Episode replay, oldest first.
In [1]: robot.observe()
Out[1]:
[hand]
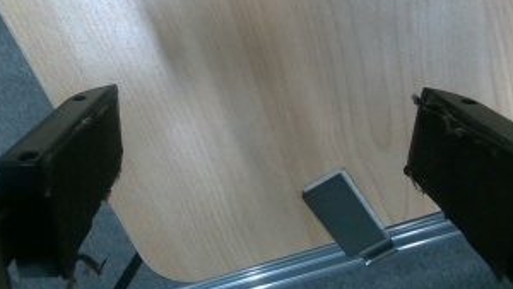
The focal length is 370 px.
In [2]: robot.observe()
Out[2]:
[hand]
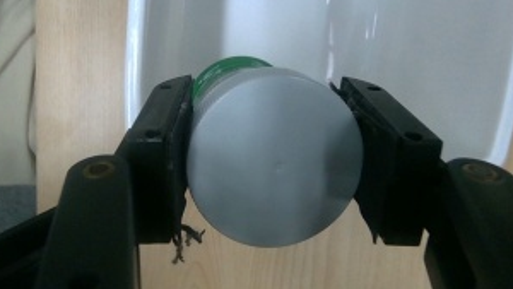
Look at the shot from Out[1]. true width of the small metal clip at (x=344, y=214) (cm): 2
